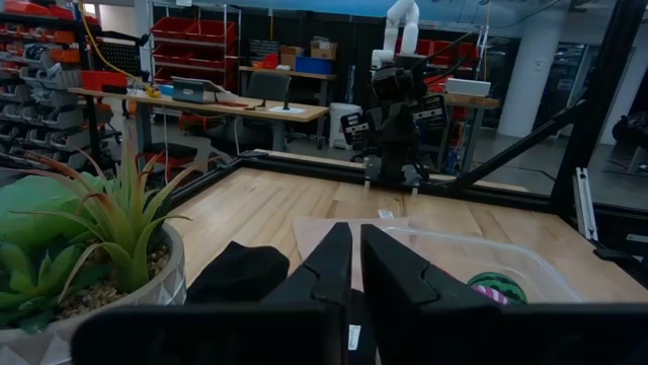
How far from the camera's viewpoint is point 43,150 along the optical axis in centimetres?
284.5

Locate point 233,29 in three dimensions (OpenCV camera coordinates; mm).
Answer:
(-1342, -2246, 4704)

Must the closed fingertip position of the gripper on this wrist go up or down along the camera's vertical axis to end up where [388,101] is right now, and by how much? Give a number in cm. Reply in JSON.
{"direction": "up", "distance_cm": 17.2}

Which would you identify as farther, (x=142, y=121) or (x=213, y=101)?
(x=142, y=121)

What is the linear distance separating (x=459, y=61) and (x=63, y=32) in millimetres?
3630

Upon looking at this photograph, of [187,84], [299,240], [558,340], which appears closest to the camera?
[558,340]

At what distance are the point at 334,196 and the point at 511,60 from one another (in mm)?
5064

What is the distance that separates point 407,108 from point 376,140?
0.081 metres

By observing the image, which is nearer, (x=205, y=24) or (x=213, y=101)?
(x=213, y=101)

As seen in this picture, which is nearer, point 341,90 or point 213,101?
point 213,101

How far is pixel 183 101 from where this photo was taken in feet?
7.871

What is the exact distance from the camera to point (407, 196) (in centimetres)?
74.1

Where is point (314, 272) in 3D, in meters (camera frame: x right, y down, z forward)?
(-0.003, 0.019, 0.071)

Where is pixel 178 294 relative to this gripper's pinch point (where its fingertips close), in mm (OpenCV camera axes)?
(-110, 55, 111)

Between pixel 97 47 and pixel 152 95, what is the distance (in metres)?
0.711

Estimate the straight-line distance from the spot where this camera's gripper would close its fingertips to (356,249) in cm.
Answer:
40.6

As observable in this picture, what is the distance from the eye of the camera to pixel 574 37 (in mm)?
4468

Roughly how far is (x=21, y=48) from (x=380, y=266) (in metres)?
3.816

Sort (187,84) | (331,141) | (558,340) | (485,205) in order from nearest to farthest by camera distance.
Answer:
(558,340) → (485,205) → (187,84) → (331,141)

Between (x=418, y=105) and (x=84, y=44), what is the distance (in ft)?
10.271

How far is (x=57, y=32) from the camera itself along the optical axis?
259.5 cm

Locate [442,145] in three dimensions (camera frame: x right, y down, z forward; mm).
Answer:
(1187, -408, 3329)

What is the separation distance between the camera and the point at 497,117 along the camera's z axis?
191.24 inches

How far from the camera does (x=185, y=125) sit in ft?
12.725

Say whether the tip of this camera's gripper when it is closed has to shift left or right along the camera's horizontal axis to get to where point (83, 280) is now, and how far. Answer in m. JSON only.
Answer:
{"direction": "left", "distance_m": 0.148}

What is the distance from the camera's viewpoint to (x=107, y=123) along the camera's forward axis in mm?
3286

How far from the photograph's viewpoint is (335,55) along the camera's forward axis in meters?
4.512
